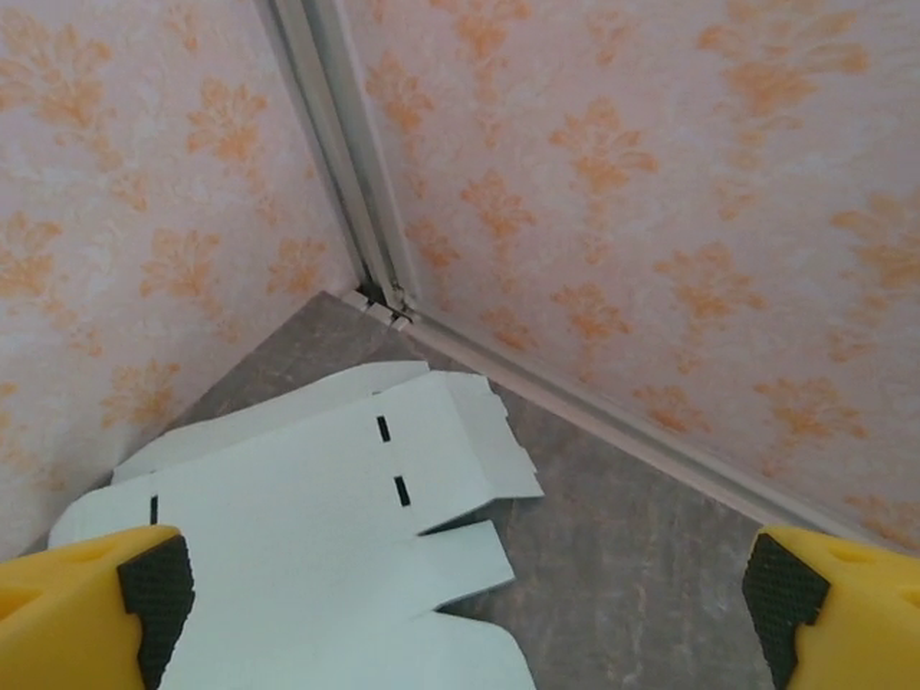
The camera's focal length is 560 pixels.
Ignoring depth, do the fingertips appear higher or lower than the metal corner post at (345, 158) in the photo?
lower
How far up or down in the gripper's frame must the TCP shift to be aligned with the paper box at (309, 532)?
16.4cm down
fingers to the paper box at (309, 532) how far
around 25.2cm
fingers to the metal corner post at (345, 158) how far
around 35.9cm
